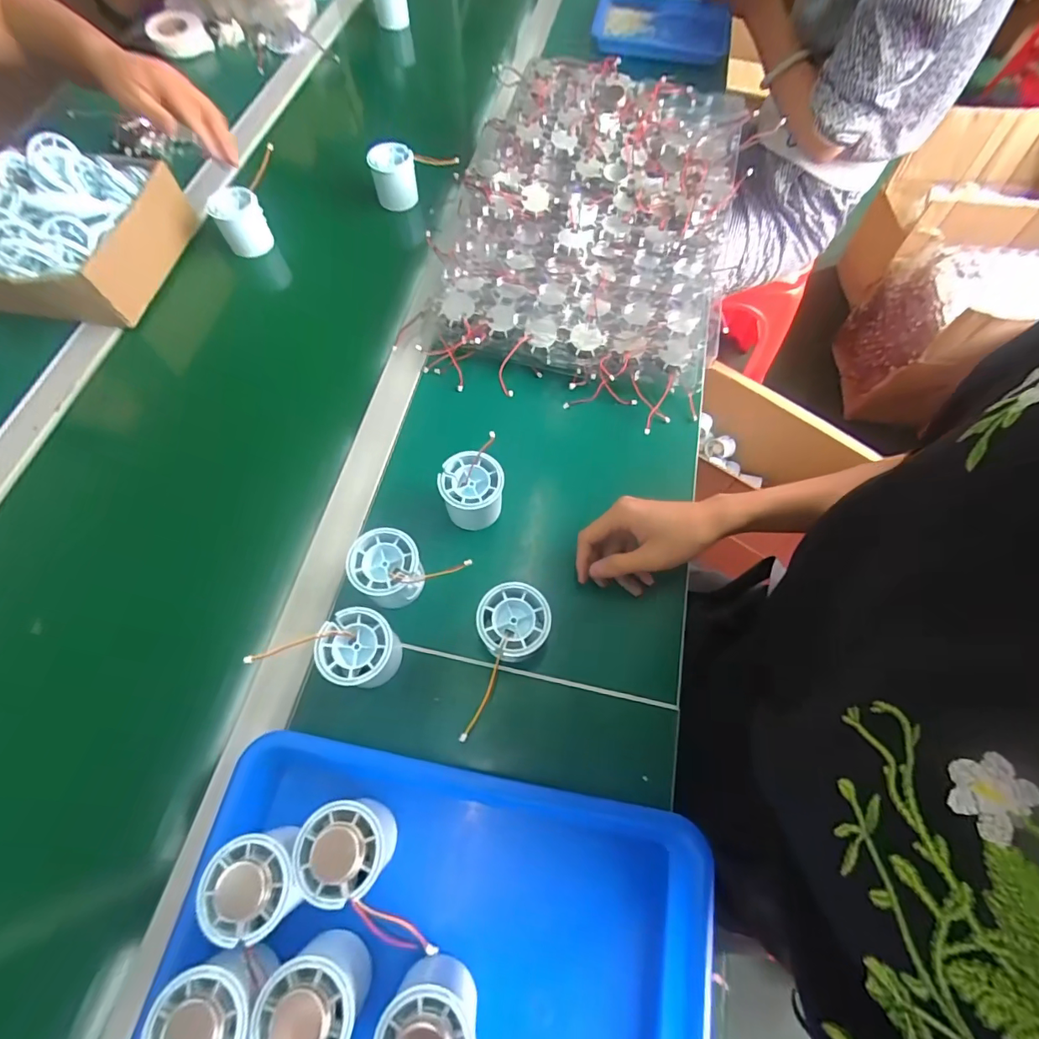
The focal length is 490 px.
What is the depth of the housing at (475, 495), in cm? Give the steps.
Endpoints: (471, 450), (471, 531)
Real size ≈ 7.3 cm
Size in the image = 531 − 450 = 81 px
Distance from the camera = focal length × real size / size in the image = 490 × 7.3 / 81 = 44.2 cm
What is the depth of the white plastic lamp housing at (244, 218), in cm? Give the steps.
Endpoints: (221, 188), (266, 255)
Real size ≈ 9.7 cm
Size in the image = √((266 − 221)² + (255 − 188)²) = 81 px
Distance from the camera = focal length × real size / size in the image = 490 × 9.7 / 81 = 58.7 cm
